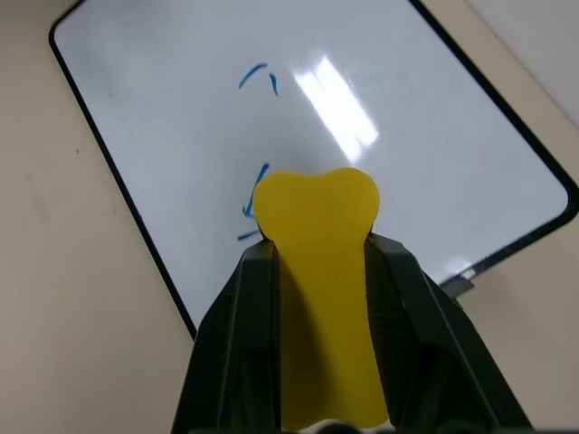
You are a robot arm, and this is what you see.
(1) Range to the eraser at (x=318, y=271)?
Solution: Depth: 9.4 cm.
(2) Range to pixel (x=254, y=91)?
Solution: Depth: 21.2 cm.
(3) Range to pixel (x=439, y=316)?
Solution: Depth: 6.5 cm.
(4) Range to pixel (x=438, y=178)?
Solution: Depth: 17.9 cm.
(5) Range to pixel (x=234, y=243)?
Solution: Depth: 20.9 cm.
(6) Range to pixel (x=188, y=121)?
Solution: Depth: 22.2 cm.
